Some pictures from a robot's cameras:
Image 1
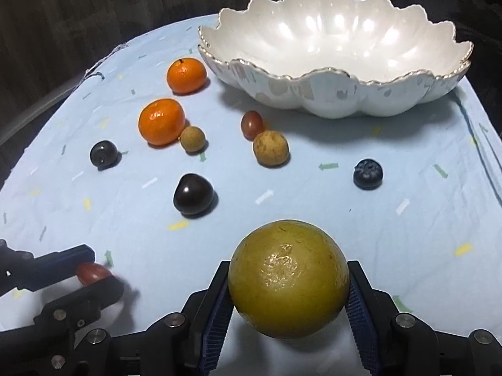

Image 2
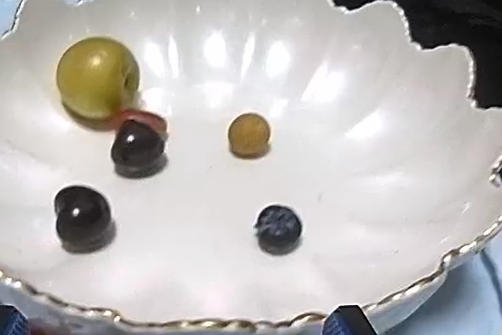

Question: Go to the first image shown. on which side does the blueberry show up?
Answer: right

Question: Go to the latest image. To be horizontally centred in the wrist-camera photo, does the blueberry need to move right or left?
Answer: right

